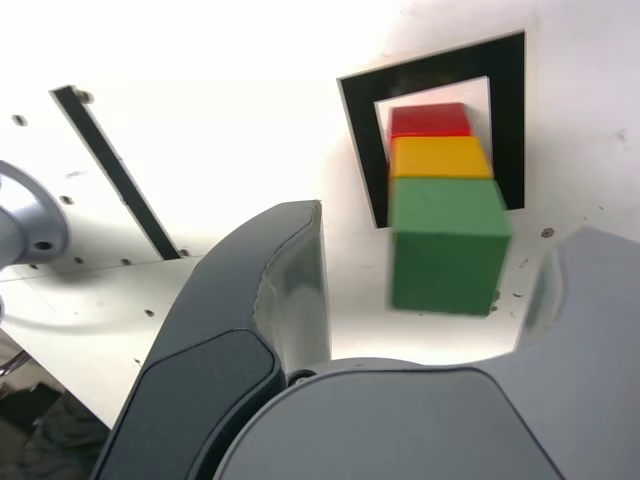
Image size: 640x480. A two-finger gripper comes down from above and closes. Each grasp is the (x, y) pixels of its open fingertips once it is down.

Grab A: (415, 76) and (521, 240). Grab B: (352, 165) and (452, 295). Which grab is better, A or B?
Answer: B

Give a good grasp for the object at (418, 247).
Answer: [[363, 229], [521, 227]]

